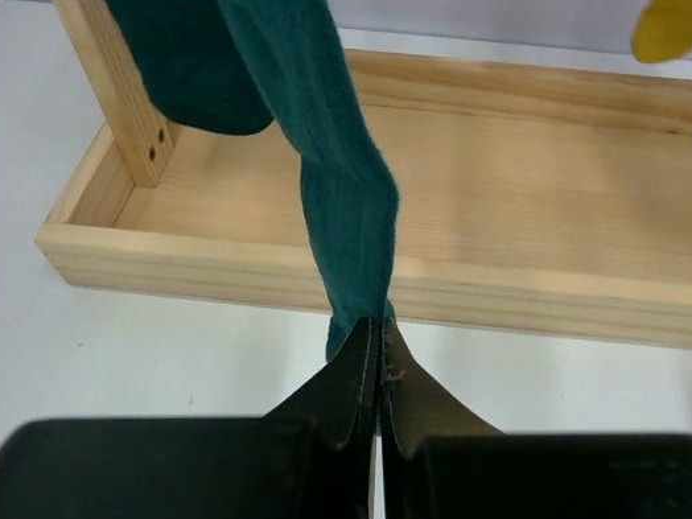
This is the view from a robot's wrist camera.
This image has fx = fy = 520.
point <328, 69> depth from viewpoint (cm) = 12
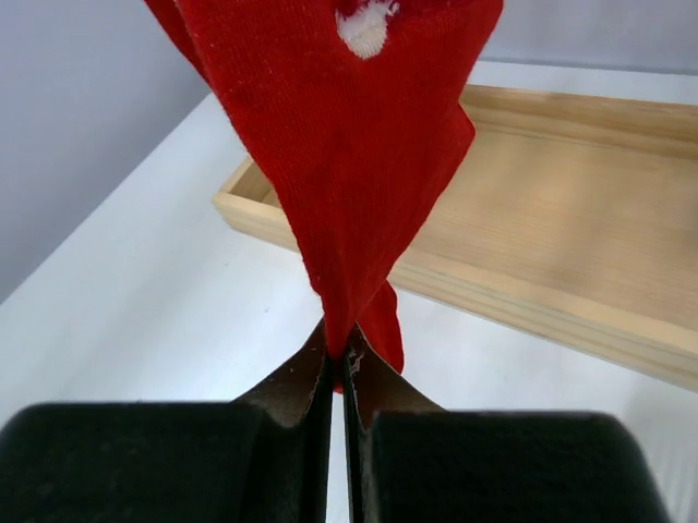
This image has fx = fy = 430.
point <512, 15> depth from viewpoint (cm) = 53
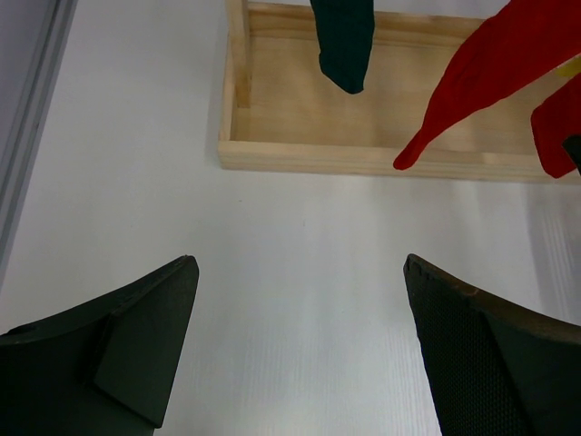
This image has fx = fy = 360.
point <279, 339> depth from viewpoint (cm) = 41
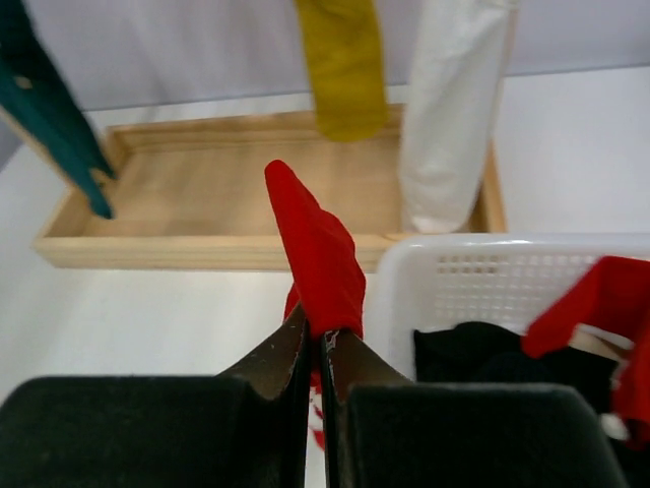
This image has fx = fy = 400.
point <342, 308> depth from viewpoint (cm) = 10
